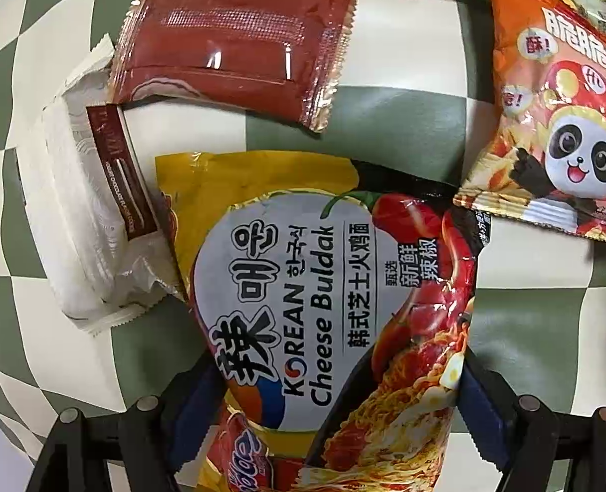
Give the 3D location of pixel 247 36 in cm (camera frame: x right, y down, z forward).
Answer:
(-2.5, -8.6, 10.2)

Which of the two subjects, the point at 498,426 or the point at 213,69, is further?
the point at 213,69

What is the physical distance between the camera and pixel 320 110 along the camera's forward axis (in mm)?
113

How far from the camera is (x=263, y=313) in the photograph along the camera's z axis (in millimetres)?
95

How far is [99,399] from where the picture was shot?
0.150 metres

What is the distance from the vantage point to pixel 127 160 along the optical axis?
0.415ft

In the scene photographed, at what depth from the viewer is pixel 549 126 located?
0.275 feet

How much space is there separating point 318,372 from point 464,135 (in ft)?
0.360

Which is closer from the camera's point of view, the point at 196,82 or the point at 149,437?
the point at 149,437

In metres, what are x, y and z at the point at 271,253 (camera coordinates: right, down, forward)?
(-0.010, 0.002, 0.096)

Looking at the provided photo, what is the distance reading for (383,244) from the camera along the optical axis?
0.089 metres

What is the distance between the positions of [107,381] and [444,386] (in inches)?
7.28

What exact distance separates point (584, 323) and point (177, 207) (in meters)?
0.215

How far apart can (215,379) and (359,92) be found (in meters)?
0.125

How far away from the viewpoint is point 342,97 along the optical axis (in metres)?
0.115

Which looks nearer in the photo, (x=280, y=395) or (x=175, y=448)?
(x=175, y=448)

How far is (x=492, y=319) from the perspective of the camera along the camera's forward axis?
0.400 feet
